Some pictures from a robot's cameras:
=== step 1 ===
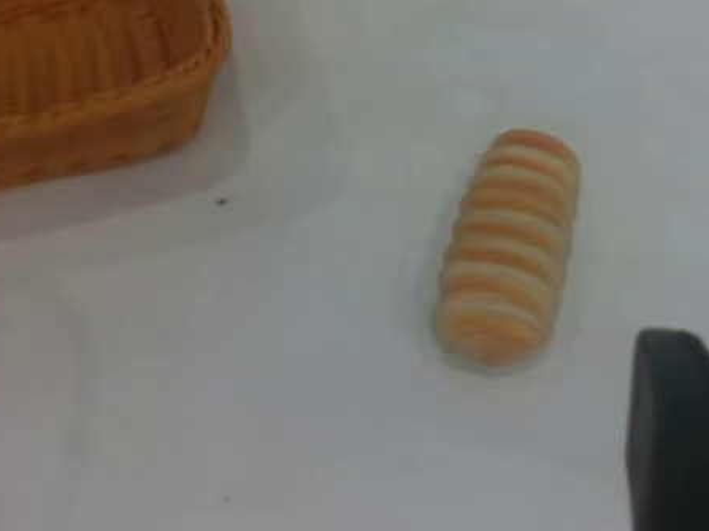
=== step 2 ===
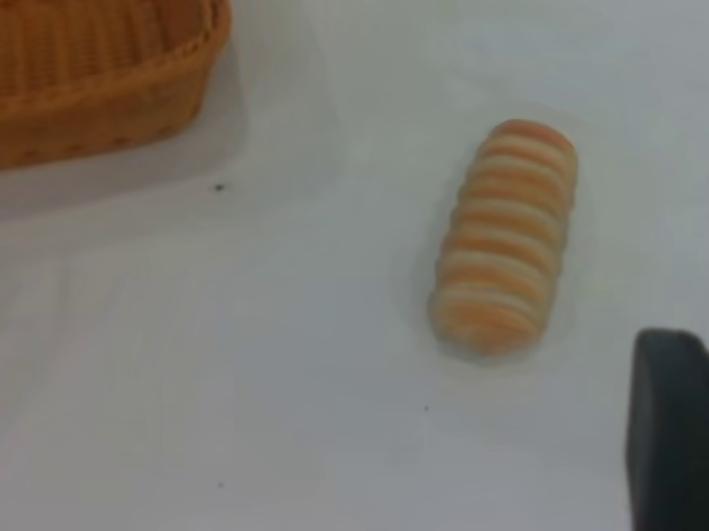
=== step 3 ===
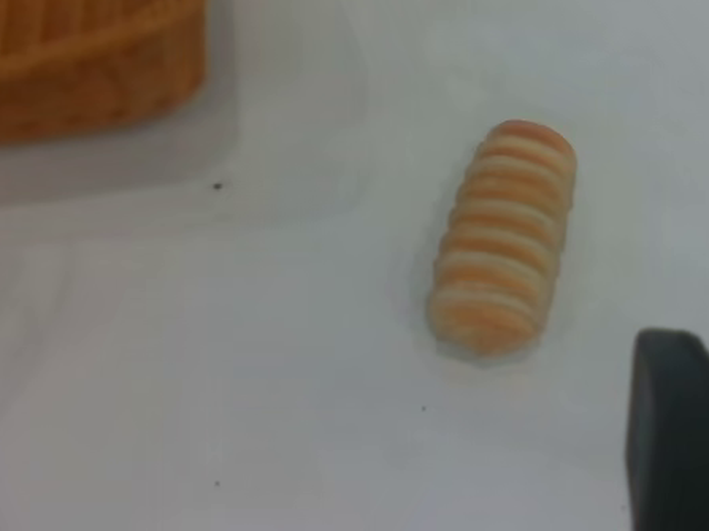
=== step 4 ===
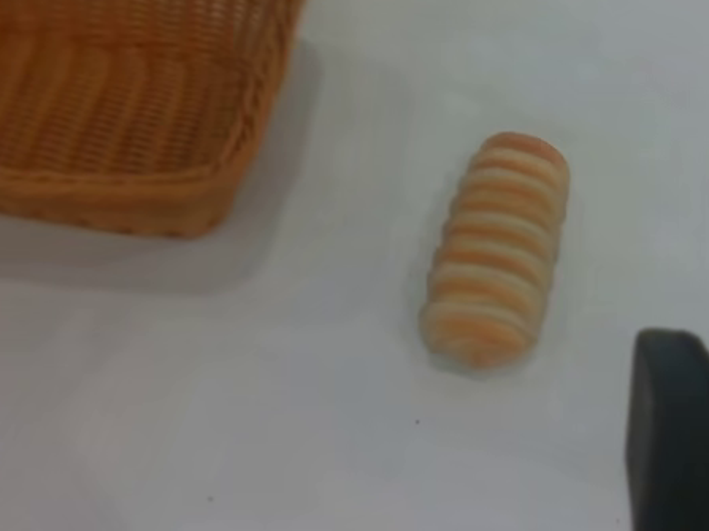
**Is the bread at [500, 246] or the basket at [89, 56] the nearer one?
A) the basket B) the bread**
B

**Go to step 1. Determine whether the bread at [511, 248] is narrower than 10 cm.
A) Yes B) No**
A

